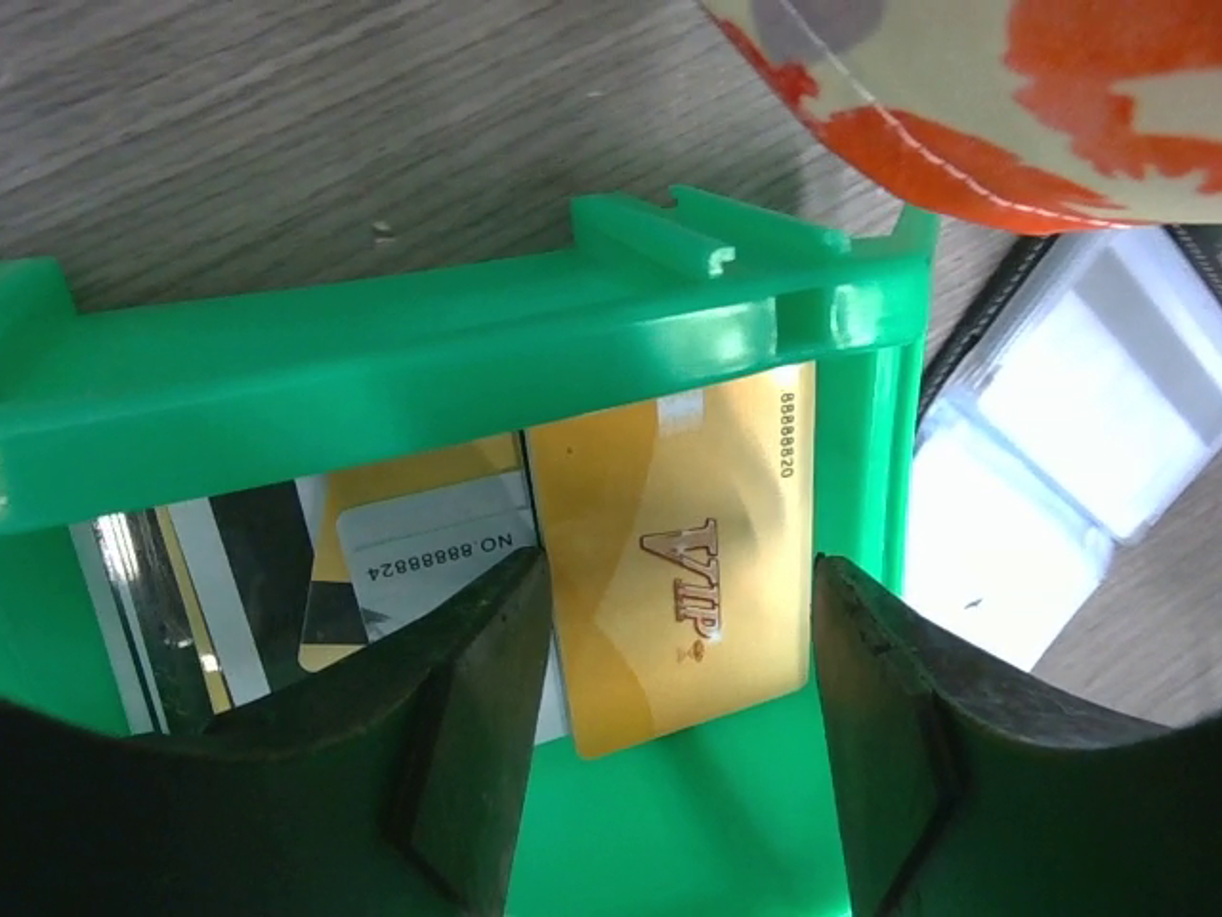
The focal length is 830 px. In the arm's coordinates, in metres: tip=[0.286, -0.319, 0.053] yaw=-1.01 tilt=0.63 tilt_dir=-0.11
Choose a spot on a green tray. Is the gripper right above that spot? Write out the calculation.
Green tray: at (63, 415)
Going straight down, the gripper lands at: (663, 547)
Gap right in the image: about -0.074 m
Gap up in the image: about 0.049 m
Image right, in the arm's axes = (cos(yaw), sin(yaw)) = (cos(-1.01), sin(-1.01)) = (0.532, -0.847)
Image up, in the arm's axes = (-sin(yaw), cos(yaw)) = (0.847, 0.532)
Move = gap right * image right + gap up * image up = -0.074 * (0.532, -0.847) + 0.049 * (0.847, 0.532) = (0.002, 0.089) m
Goal = tip + move = (0.286, -0.319) + (0.002, 0.089) = (0.288, -0.230) m
Distance to move = sqrt(0.002^2 + 0.089^2) = 0.089 m
Lined up (within 0.02 m)? 0.089 >= 0.02, so no
